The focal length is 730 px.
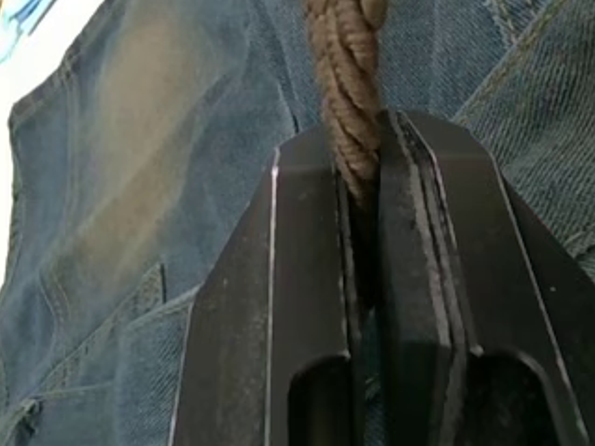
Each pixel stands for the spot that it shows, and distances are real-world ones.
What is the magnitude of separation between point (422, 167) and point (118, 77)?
37.1cm

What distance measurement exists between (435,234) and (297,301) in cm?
1.4

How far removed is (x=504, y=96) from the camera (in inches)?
6.45

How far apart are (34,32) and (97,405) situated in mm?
460

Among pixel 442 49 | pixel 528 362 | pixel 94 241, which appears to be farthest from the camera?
pixel 94 241

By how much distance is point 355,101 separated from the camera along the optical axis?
0.239 ft

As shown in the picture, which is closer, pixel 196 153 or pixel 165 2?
pixel 196 153

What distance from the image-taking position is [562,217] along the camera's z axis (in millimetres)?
141

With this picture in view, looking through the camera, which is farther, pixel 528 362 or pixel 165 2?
pixel 165 2

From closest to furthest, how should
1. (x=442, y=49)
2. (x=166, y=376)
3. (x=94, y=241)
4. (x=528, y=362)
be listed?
1. (x=528, y=362)
2. (x=442, y=49)
3. (x=166, y=376)
4. (x=94, y=241)

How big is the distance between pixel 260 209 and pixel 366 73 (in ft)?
0.057

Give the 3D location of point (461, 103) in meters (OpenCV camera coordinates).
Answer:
(0.040, -0.029, 0.175)

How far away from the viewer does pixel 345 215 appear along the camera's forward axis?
0.235 ft

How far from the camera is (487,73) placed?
0.170m

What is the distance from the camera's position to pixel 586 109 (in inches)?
5.68

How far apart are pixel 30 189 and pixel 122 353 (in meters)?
0.238

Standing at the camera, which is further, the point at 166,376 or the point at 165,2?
the point at 165,2

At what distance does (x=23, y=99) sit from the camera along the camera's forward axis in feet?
1.887

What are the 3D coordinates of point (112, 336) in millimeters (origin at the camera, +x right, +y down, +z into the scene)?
(-75, 46, 309)

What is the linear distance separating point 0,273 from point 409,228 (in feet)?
1.573

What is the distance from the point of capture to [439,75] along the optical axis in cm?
18.4

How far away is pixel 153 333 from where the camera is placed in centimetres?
27.5

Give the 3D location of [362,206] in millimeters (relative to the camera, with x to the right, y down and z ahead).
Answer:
(7, -2, 76)
